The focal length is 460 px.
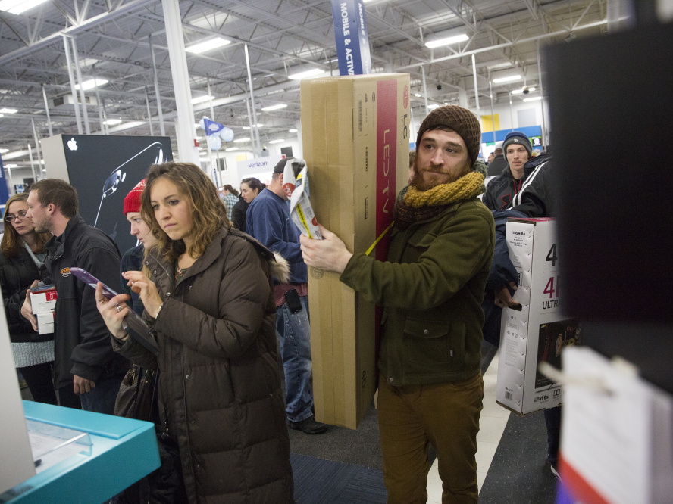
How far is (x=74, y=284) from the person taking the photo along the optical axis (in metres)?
2.02

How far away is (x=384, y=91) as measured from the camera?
115 cm

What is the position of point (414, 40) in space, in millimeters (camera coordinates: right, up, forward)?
(1844, 5026, 11015)

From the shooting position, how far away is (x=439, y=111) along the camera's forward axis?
4.39 feet

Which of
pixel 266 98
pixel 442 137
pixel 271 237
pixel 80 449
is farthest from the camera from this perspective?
pixel 266 98

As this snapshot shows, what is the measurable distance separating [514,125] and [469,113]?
59.4ft

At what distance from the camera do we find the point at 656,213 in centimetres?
20

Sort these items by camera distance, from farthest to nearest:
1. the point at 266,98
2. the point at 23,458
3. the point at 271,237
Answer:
the point at 266,98
the point at 271,237
the point at 23,458

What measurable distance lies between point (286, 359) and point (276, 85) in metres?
12.5

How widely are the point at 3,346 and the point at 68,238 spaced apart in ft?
5.19

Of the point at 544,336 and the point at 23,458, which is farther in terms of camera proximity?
the point at 544,336

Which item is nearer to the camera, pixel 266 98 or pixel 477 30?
pixel 477 30

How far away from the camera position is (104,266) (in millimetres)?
2039

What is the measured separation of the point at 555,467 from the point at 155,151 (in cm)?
411

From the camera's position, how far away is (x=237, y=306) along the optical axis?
1440mm

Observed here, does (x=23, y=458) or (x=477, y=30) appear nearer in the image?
(x=23, y=458)

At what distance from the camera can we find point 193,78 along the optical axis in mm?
13828

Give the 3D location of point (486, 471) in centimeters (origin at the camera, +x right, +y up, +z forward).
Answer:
(71, -104, 219)

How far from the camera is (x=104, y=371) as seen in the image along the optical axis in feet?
6.58

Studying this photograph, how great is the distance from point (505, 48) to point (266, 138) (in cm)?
1591

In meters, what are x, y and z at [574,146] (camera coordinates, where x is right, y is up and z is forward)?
(0.11, 0.05, 0.22)

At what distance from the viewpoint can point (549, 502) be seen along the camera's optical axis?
6.37ft

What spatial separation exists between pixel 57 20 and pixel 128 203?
357 inches
